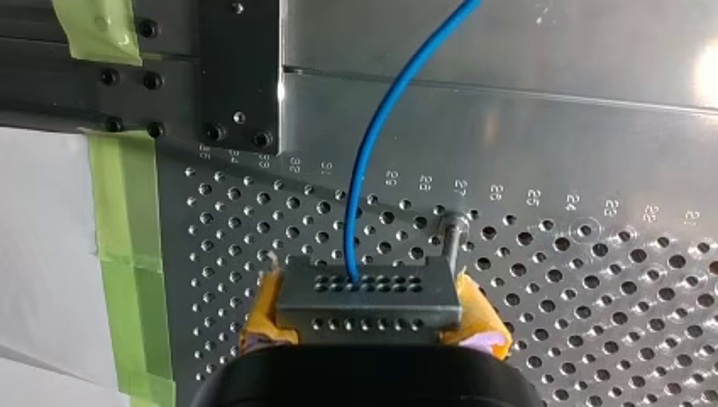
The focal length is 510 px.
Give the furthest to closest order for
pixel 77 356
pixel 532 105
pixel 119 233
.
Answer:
pixel 77 356
pixel 119 233
pixel 532 105

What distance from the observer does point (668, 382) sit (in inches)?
11.90

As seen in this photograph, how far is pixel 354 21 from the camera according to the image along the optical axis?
0.273 m

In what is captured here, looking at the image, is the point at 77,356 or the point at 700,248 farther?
the point at 77,356

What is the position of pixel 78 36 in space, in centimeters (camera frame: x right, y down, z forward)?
(-17.1, -11.0, 31.0)

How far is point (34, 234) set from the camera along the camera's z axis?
37.8cm

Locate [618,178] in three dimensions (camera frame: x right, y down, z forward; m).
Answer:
(0.136, -0.020, 0.270)

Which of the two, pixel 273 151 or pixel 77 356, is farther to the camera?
pixel 77 356

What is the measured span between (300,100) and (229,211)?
0.291ft

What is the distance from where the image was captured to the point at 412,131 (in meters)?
0.286

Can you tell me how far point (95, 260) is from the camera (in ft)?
1.218

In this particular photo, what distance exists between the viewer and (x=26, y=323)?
0.412m

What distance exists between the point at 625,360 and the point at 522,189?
0.403 feet

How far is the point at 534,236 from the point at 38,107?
327 mm

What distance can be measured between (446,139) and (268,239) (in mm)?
132

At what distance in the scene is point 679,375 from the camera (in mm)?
299

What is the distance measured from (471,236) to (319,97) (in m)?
0.120

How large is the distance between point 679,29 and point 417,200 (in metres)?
0.153

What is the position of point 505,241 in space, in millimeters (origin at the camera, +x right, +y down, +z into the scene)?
(84, 14, 296)

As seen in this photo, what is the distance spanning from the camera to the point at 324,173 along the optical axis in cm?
30.7

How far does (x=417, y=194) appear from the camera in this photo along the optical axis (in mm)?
298

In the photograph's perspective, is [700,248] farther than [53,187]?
No

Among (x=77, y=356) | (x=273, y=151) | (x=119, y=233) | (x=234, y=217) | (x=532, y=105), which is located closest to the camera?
(x=532, y=105)
